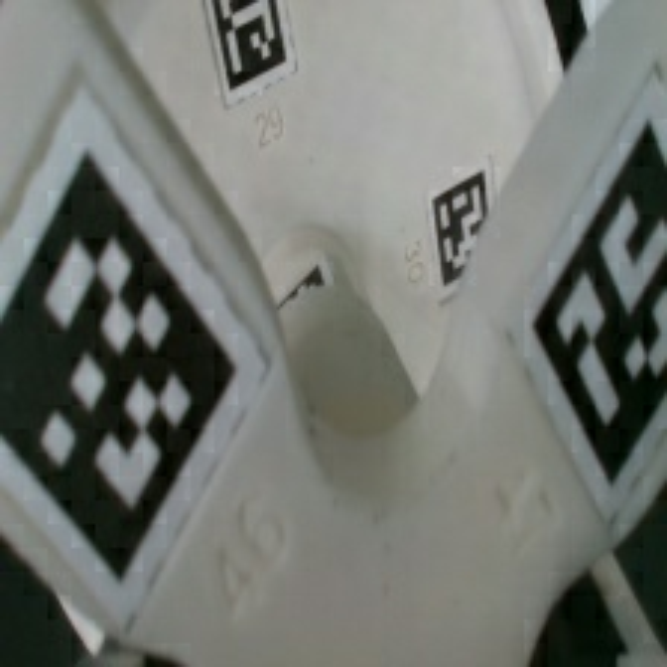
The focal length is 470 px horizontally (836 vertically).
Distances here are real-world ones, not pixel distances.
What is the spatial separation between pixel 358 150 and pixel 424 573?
0.120 m

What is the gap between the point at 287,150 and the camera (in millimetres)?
165

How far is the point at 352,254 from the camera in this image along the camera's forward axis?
17.4cm

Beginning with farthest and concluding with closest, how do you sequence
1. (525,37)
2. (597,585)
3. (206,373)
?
(525,37) > (597,585) > (206,373)

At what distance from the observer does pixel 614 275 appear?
5.7cm

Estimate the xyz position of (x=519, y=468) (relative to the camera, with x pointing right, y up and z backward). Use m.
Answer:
(0.023, -0.010, -0.061)

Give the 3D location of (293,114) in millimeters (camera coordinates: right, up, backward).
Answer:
(-16, 42, -163)

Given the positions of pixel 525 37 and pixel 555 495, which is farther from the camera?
pixel 525 37

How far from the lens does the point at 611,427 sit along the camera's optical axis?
61 millimetres

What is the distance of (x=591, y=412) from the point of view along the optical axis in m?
0.060

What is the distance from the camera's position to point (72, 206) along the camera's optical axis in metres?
0.045

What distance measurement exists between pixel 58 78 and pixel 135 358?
0.016 metres

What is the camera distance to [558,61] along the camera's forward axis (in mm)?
166

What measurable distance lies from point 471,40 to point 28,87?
153mm

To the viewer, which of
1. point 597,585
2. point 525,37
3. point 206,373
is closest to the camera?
point 206,373

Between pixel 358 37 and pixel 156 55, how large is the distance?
6.7 centimetres

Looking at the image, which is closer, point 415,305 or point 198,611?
point 198,611

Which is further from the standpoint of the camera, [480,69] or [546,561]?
[480,69]

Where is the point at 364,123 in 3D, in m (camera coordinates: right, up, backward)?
(0.009, 0.041, -0.168)

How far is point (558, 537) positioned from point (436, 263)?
12.0cm

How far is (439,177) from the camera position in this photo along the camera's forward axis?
17.5 centimetres

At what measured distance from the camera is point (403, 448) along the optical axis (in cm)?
6.8

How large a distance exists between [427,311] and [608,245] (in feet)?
0.416
